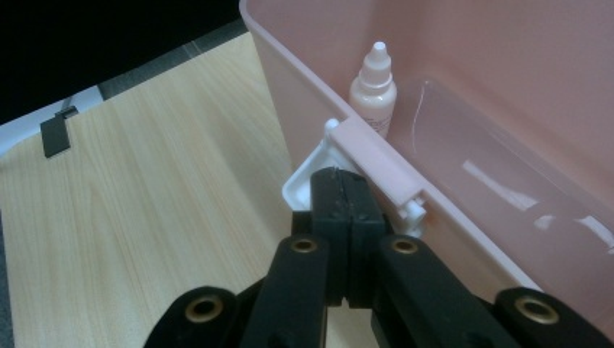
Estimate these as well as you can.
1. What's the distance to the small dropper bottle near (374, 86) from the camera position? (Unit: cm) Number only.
19.2
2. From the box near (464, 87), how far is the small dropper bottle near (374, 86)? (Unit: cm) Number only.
10.6
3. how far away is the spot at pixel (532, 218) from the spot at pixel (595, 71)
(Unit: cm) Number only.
9.1
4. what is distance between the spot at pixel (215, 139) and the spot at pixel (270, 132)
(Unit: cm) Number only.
4.6
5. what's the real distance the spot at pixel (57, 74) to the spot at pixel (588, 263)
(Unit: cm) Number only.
55.5
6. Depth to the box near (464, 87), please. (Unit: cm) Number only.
25.2
